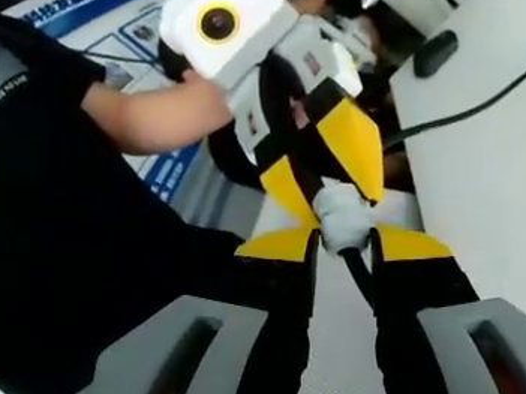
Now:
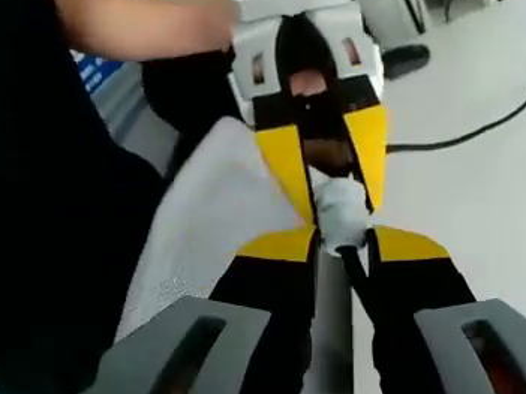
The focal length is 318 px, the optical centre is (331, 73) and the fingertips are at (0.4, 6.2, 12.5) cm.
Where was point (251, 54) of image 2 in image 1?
[245, 112]
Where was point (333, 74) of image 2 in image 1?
[303, 92]
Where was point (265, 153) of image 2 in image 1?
[271, 188]
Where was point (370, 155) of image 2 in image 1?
[350, 152]
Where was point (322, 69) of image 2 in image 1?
[295, 93]
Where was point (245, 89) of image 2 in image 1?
[247, 143]
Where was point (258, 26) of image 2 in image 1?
[242, 85]
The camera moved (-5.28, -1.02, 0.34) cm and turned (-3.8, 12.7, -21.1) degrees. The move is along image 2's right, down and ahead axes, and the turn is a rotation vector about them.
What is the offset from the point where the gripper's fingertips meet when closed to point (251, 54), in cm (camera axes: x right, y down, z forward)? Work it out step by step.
Same point in image 1: (245, 112)
Lens distortion: small
Without the rotation = (245, 112) rotated by (3.8, -12.7, 21.1) degrees = (160, 44)
Disparity in x = 160 - 251 = -91 px
Pixels from centre = 160 - 331 = -171 px
Depth = (focal length × move right - pixels from centre × move ahead) / disparity = (318 × (-5.28) - (-171) × 0.34) / (-91) = (-1679.04 - (-58.14)) / (-91) = -1620.9 / (-91) = 17.8 cm
Right of the camera = (x - centre x) × depth / focal length = (251 - 331) × 17.8 / 318 = -4.5 cm
Down from the camera = (y - centre y) × depth / focal length = (54 - 73) × 17.8 / 318 = -1.1 cm
From the fingertips = (right, down, depth) - fingertips = (-4.5, -1.1, 17.8) - (0.4, 6.2, 12.5) = (-4.9, -7.3, 5.3) cm
Between the fingers? no
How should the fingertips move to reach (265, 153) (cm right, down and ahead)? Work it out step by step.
Same point in image 1: (271, 188)
Lens distortion: small
Without the rotation = (271, 188) rotated by (3.8, -12.7, 21.1) degrees = (160, 129)
Disparity in x = 160 - 265 = -105 px
Pixels from centre = 160 - 331 = -171 px
Depth = (focal length × move right - pixels from centre × move ahead) / disparity = (318 × (-5.28) - (-171) × 0.34) / (-105) = (-1679.04 - (-58.14)) / (-105) = -1620.9 / (-105) = 15.4 cm
Right of the camera ≈ -3.3 cm
Down from the camera ≈ 4.0 cm
From the fingertips = (right, down, depth) - fingertips = (-3.3, 4.0, 15.4) - (0.4, 6.2, 12.5) = (-3.7, -2.2, 2.9) cm
Between the fingers? no
